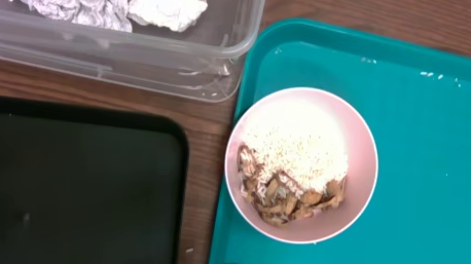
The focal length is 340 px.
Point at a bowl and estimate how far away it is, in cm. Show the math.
Position in the image: (316, 228)
Endpoints: (301, 87), (301, 242)
Apparent size = 242 - 87 = 155 px
Real size ≈ 12.1 cm
Distance = focal length · real size / apparent size = 340 · 12.1 / 155 = 26.5 cm
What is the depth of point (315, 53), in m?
0.303
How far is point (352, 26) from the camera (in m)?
0.309
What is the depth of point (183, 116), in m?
0.291
